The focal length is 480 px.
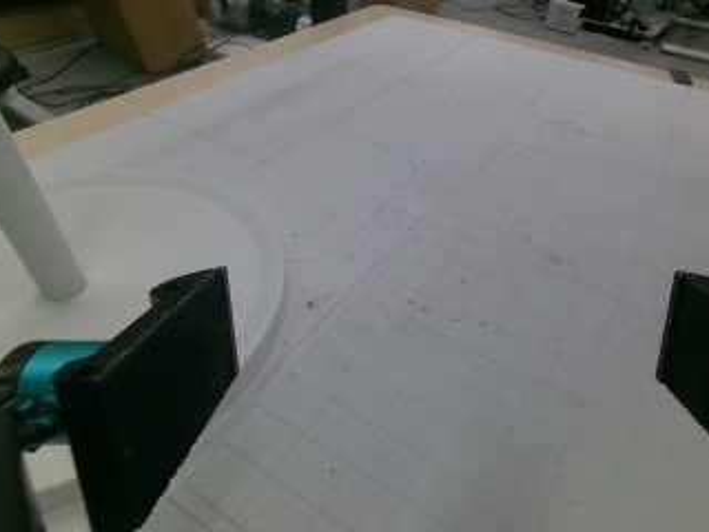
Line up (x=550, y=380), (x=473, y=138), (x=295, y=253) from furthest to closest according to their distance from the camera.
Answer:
(x=473, y=138)
(x=295, y=253)
(x=550, y=380)

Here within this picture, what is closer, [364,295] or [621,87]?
[364,295]

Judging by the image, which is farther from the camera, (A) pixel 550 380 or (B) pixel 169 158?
(B) pixel 169 158

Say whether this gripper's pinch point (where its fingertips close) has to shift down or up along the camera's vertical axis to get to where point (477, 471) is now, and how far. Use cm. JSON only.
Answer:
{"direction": "down", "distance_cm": 7.3}

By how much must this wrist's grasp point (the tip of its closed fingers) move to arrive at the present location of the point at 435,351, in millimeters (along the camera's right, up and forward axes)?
(19, -34, 117)

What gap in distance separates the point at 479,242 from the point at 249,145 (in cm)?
19.4

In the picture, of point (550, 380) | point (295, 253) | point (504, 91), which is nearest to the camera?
point (550, 380)

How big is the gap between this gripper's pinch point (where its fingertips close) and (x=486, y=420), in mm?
113

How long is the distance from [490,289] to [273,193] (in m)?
0.157

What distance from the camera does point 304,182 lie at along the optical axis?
338 millimetres

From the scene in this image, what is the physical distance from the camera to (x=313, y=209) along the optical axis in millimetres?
315

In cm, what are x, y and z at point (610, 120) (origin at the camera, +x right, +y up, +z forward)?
(23.9, 13.6, 42.8)

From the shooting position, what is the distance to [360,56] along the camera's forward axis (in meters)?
0.530

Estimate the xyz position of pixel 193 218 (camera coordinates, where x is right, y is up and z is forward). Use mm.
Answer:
(-93, 28, 290)

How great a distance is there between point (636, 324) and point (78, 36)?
2460 millimetres

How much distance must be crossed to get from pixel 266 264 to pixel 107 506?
197 mm

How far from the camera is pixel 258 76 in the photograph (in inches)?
18.92

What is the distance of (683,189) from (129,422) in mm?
400

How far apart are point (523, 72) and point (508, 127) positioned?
148mm

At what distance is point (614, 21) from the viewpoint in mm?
2525

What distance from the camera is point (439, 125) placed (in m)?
0.410

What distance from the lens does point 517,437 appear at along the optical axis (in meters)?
0.196

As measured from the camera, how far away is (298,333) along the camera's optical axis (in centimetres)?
23.8

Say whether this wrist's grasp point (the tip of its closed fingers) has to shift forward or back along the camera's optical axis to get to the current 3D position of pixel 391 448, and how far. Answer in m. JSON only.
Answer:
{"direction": "forward", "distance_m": 0.081}

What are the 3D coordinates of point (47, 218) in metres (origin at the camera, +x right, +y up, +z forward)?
(-0.133, 0.021, 0.221)

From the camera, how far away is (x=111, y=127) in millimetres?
391
